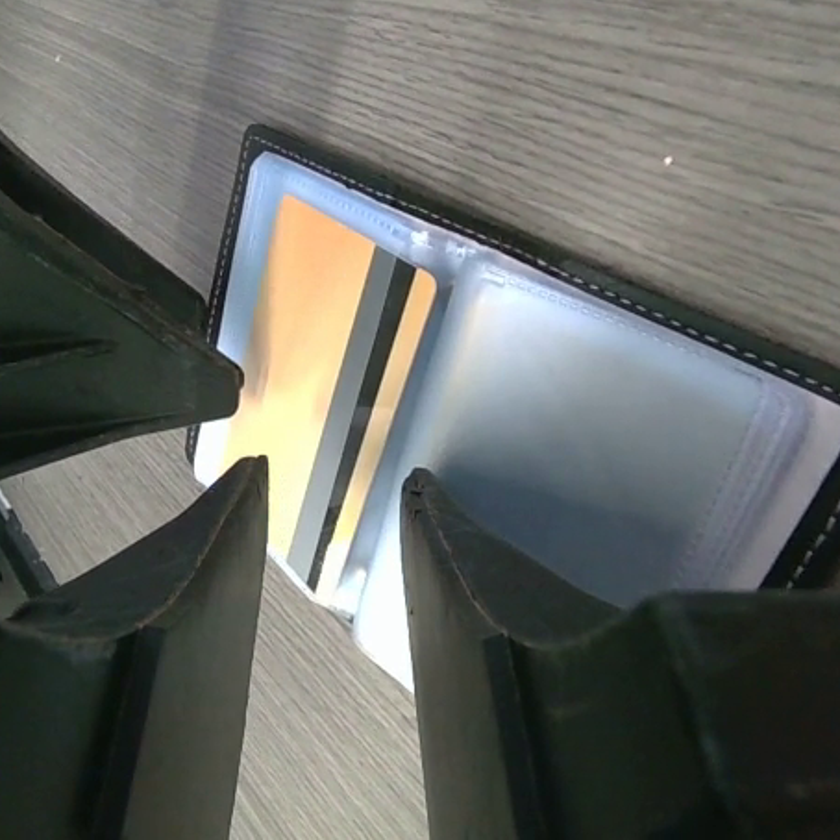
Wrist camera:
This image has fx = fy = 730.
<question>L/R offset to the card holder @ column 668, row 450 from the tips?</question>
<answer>54 millimeters right</answer>
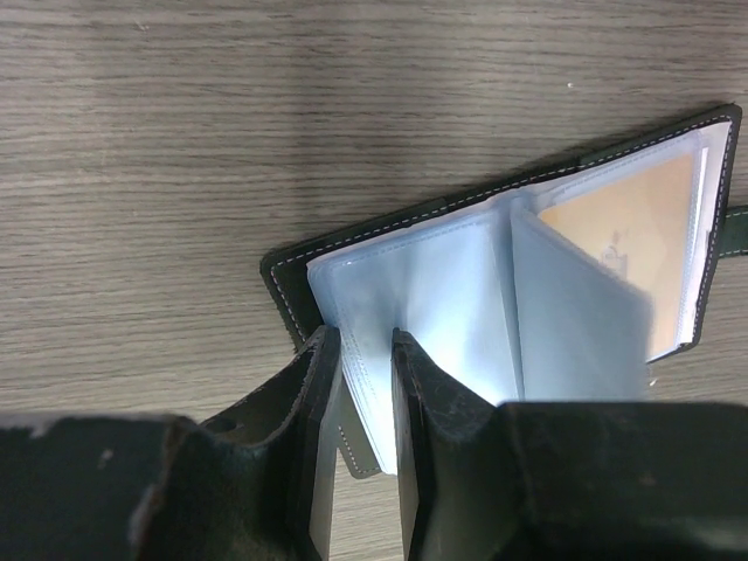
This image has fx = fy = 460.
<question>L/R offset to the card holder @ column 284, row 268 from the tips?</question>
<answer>23 millimeters left</answer>
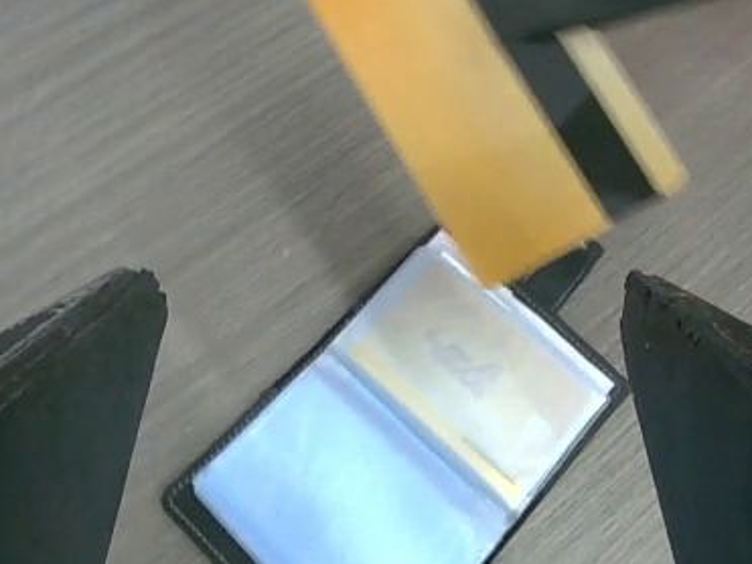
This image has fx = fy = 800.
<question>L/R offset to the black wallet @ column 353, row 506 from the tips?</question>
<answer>16 millimeters left</answer>
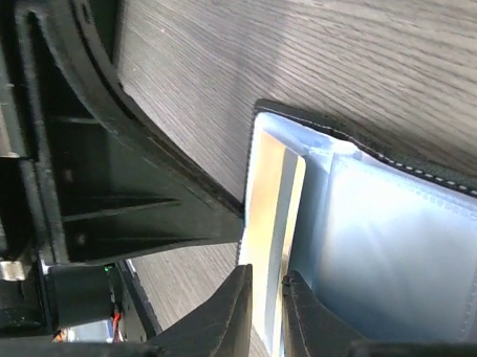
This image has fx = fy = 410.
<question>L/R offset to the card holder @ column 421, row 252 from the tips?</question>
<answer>40 millimeters right</answer>
